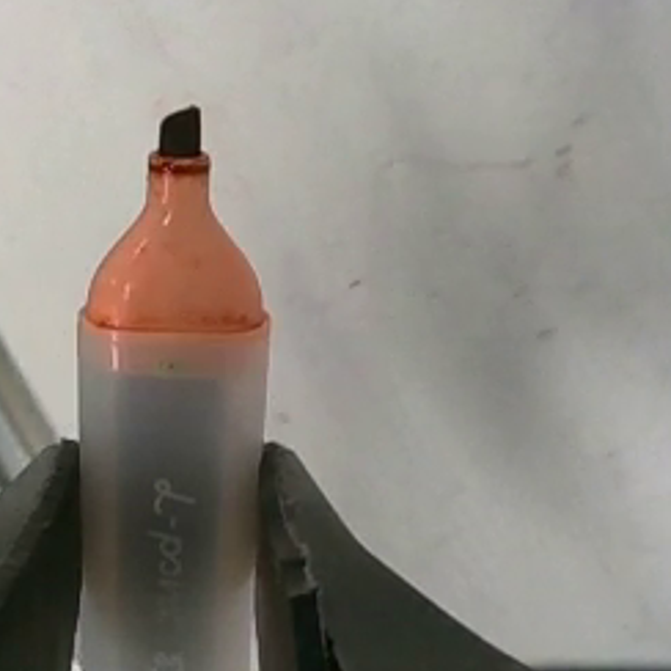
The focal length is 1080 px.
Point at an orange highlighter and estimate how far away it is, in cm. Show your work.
Pixel: (171, 334)
Endpoints: (81, 470), (257, 470)
Size in the image = 257 - 81 = 176 px
Real size ≈ 2.2 cm
Depth = focal length × real size / size in the image = 1080 × 2.2 / 176 = 13.5 cm
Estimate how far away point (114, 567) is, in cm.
13.8
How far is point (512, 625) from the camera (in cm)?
23.1
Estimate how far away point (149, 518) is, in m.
0.135
